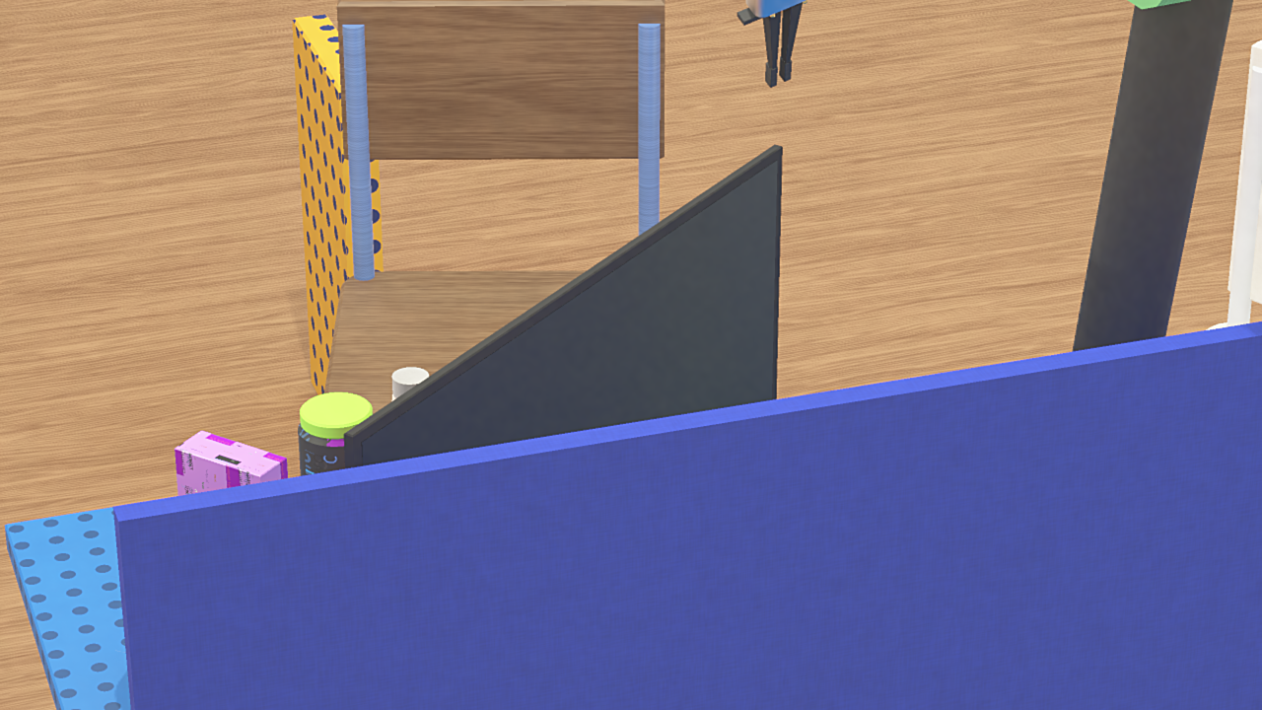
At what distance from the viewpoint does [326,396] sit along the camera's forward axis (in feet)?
9.783

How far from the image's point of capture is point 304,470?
116.91 inches

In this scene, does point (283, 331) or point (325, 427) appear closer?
point (325, 427)

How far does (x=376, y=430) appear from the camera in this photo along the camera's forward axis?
85.63 inches

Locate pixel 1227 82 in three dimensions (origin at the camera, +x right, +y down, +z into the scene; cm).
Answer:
(113.1, -51.6, 601.0)

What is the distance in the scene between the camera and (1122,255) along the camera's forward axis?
2431mm

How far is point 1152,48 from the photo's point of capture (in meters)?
2.330

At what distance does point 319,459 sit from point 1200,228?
9.231 feet

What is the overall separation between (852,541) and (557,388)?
0.267 meters

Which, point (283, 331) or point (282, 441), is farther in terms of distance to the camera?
point (283, 331)

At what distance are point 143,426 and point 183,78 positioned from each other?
1368mm

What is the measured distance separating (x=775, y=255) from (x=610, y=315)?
0.255 meters

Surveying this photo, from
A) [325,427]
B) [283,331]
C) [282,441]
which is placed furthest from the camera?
[283,331]

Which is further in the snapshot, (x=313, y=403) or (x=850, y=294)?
(x=850, y=294)

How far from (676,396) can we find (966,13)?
3908 mm

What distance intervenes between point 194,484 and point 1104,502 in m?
0.858

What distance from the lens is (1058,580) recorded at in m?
2.323

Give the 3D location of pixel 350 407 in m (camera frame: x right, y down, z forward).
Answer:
(-0.262, 0.049, 2.963)

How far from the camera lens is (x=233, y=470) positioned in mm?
2731

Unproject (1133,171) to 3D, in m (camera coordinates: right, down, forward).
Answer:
(0.378, -0.138, 2.389)

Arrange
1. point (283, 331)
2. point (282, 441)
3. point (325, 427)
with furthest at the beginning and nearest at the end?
point (283, 331)
point (282, 441)
point (325, 427)

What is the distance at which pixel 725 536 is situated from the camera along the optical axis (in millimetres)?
2210

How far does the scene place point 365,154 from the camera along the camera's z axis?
414.4 cm
